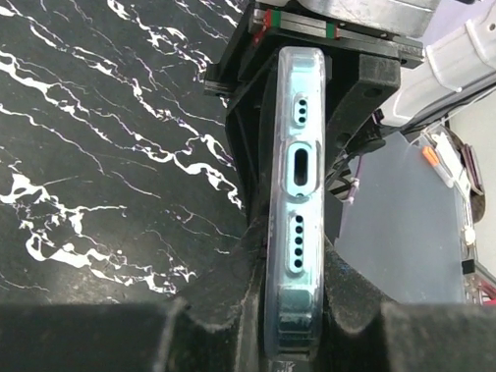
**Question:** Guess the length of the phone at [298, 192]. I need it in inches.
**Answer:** ~2.9 in

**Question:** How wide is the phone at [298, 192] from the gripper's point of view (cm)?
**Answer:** ~1.2 cm

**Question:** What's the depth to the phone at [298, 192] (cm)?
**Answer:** ~8.9 cm

